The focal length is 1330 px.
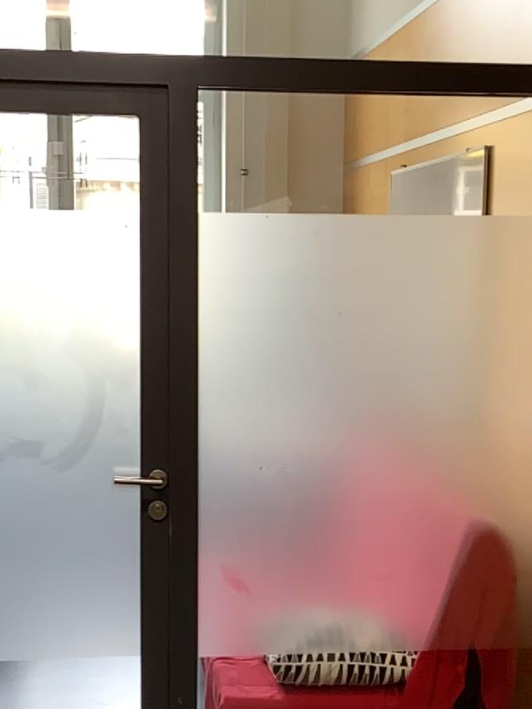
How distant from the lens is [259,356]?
11.9 feet

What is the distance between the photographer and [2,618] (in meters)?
3.61

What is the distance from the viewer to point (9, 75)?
3.52 m

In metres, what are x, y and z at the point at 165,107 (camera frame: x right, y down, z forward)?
(-0.26, -0.65, 3.55)

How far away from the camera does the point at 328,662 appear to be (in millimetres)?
3733

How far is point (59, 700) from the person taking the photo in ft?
11.9

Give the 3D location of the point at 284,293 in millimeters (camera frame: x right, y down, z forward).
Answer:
(50, -163, 3635)

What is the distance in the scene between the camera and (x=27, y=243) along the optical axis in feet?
11.7

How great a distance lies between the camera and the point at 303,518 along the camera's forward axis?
12.1 ft

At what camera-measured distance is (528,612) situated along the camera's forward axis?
381cm

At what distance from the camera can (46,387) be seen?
141 inches

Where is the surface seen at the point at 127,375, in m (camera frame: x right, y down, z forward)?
(-0.37, 0.06, 3.59)
